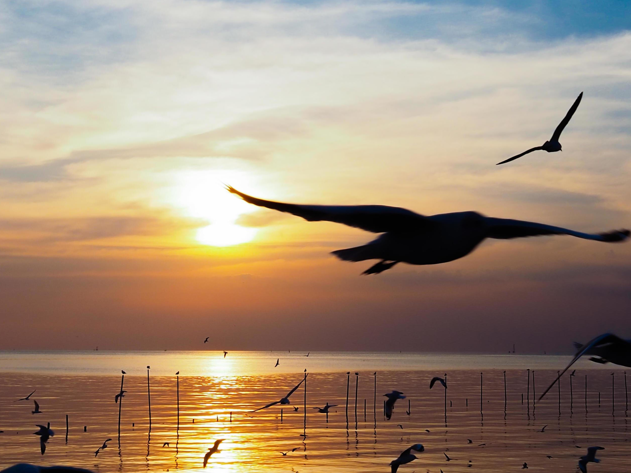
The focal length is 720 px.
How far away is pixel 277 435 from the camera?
75.1 meters

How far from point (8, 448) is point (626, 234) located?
209 ft

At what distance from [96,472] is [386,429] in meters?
35.2

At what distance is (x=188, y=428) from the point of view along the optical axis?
7869cm

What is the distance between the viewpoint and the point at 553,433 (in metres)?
76.3

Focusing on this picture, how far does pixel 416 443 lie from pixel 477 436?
7611 millimetres

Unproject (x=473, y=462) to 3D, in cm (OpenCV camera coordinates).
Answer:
(1259, 1799, 5751)

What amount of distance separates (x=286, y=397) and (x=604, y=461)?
41.4m

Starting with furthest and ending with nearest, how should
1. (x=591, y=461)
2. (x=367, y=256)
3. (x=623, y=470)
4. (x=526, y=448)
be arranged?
(x=526, y=448) > (x=623, y=470) > (x=591, y=461) > (x=367, y=256)

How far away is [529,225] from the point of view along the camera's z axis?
8084 millimetres

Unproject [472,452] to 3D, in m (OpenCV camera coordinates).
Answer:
(13.57, 18.69, 62.51)

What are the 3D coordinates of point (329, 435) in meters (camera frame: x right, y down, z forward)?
(1.47, 20.46, 74.30)

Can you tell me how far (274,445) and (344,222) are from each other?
64.0 m

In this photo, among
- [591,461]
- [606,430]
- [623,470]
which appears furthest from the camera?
[606,430]

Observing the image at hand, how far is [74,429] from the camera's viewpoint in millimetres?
77141

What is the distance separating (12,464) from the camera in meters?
54.9

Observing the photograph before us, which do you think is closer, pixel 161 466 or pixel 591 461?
pixel 591 461

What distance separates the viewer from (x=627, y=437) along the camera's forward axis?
73.5 m

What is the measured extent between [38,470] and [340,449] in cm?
6111

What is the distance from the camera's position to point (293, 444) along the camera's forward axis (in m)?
68.1

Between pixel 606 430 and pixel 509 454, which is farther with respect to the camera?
pixel 606 430

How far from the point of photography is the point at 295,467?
54902 millimetres

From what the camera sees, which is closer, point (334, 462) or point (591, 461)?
point (591, 461)
